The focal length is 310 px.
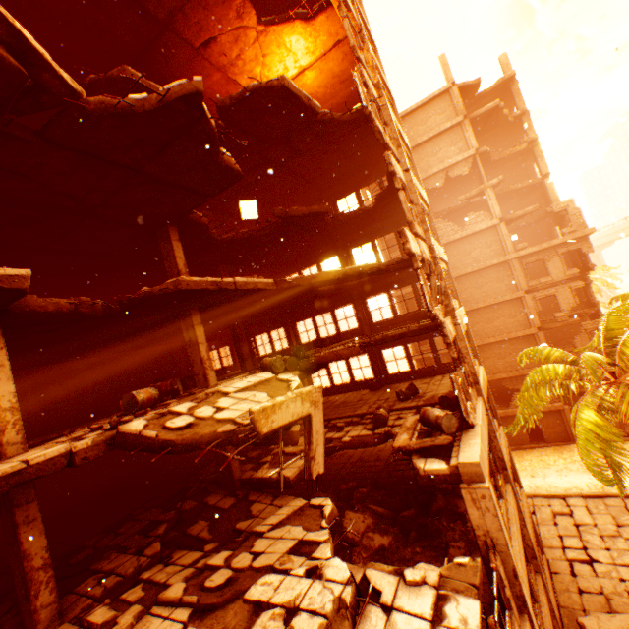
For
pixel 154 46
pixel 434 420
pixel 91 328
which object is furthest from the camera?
pixel 154 46

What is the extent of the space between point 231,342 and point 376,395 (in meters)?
11.4

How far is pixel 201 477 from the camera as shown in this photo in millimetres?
11336

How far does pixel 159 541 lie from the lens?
7699mm

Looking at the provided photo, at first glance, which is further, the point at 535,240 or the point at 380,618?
the point at 535,240

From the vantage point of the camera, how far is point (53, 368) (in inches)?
522

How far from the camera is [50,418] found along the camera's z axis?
1270cm

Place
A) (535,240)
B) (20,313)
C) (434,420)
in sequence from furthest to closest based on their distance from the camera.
(535,240) → (434,420) → (20,313)

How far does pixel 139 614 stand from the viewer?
531 centimetres

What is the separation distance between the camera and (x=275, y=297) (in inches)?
515

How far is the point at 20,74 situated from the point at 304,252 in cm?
1428

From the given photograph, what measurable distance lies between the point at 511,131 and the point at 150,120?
36.4 meters

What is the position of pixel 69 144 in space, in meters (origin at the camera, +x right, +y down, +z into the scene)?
(-4.94, -3.42, 6.34)

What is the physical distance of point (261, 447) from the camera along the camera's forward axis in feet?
43.4

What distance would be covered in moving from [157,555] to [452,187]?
1427 inches

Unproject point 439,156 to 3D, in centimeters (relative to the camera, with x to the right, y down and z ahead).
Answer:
(1110, -1397, 2786)

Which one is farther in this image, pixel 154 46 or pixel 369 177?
pixel 369 177

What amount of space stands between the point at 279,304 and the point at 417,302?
7.26 meters

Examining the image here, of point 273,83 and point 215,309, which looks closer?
point 273,83

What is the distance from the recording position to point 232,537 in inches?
316

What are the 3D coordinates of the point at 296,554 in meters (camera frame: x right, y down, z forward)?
(-0.36, 4.74, 6.20)

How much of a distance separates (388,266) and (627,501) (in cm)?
1903

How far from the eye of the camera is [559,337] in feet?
107
